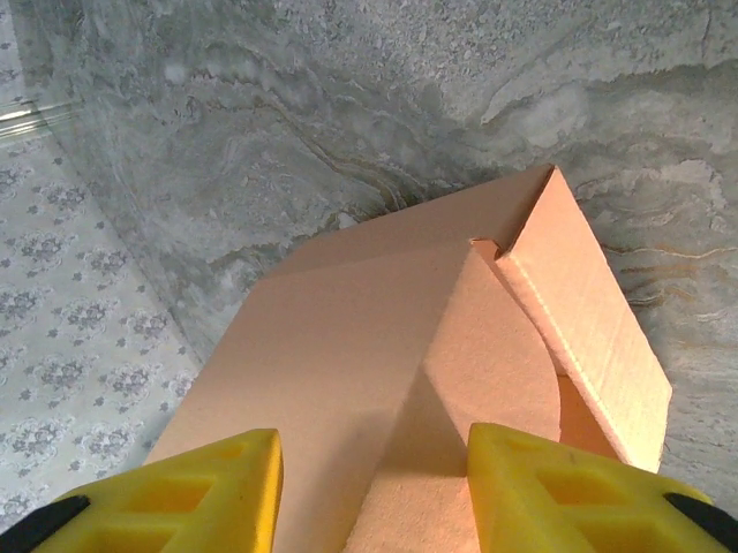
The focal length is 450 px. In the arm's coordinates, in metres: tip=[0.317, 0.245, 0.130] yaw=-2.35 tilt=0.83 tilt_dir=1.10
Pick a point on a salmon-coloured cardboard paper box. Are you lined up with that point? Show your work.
Salmon-coloured cardboard paper box: pixel (446, 313)
Where the gripper would land if it went straight down: (375, 447)
Gap right in the image ~ -0.005 m (measured parallel to the ground, though from here the point appears right of the landing spot)
Gap up in the image ~ 0.016 m
Image right, in the arm's axes = (cos(yaw), sin(yaw)) = (cos(-2.35), sin(-2.35)) = (-0.703, -0.711)
Image up, in the arm's axes = (-sin(yaw), cos(yaw)) = (0.711, -0.703)
Move = gap right * image right + gap up * image up = -0.005 * (-0.703, -0.711) + 0.016 * (0.711, -0.703) = (0.015, -0.008) m
Target = tip + move = (0.317, 0.245) + (0.015, -0.008) = (0.332, 0.237) m
Length of the move = sqrt(0.015**2 + (-0.008)**2) = 0.017 m
Lined up (within 0.02 m)? 0.017 < 0.02, so yes
